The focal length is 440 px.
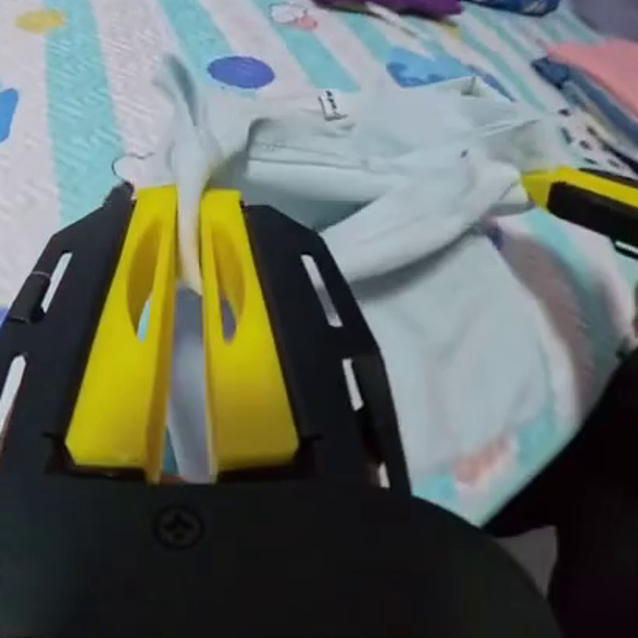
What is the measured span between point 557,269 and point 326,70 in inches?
15.40

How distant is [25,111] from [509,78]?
2.781 ft

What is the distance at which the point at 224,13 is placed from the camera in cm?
52.8

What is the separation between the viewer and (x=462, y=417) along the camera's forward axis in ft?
1.209

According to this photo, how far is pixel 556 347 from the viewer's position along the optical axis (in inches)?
17.73

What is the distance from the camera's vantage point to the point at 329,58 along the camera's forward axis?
554 millimetres

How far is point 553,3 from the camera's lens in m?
1.079

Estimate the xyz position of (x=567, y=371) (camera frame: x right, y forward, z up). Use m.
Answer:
(0.265, 0.450, -0.068)

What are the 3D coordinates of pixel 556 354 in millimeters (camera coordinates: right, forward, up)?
(250, 448, -49)

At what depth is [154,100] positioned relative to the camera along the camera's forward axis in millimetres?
396

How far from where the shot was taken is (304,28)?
57.5 cm

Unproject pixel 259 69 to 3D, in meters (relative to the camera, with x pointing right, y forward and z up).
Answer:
(-0.064, 0.487, 0.311)

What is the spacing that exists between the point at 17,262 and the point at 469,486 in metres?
0.398

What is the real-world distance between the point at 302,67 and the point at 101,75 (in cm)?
26.8

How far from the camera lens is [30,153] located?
0.315 m

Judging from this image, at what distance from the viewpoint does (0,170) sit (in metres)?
0.294
